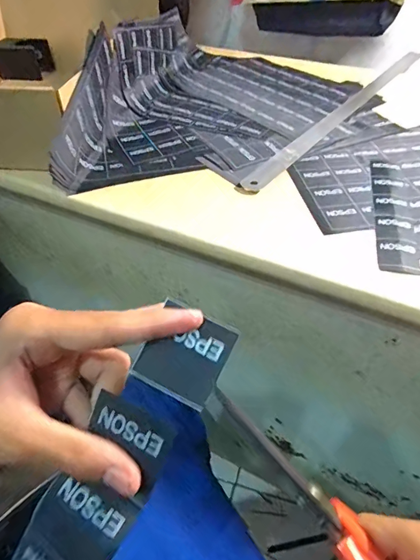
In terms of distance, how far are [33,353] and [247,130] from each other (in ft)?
1.562

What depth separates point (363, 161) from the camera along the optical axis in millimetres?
526

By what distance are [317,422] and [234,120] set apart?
455 millimetres

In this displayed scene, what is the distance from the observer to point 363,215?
0.442 meters

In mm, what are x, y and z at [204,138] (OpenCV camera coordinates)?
(-7, -194, 570)

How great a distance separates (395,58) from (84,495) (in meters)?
0.955

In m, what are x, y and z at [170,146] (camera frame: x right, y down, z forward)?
(-0.054, -0.182, 0.566)

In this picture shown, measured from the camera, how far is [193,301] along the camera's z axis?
1.749 ft

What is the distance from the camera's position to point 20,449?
182 millimetres

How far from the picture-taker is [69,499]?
0.186m

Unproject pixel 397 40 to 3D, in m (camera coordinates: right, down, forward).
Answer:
(0.376, -0.481, 0.830)

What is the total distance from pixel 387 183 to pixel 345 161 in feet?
0.215

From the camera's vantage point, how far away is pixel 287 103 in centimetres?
64.9

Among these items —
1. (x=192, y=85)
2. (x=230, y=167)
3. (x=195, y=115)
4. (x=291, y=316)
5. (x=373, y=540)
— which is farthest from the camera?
(x=192, y=85)

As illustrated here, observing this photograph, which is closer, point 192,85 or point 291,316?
point 291,316

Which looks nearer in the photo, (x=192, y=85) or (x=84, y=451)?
(x=84, y=451)

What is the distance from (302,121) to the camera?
60.3 centimetres

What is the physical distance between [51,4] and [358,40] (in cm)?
60.9

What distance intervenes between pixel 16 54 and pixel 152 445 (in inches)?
31.15

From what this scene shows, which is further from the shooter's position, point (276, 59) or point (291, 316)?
point (276, 59)

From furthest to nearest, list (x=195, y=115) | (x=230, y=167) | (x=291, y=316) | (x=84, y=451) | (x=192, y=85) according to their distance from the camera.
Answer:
(x=192, y=85) → (x=195, y=115) → (x=230, y=167) → (x=291, y=316) → (x=84, y=451)

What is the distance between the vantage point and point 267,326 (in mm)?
498

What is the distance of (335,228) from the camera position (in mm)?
428
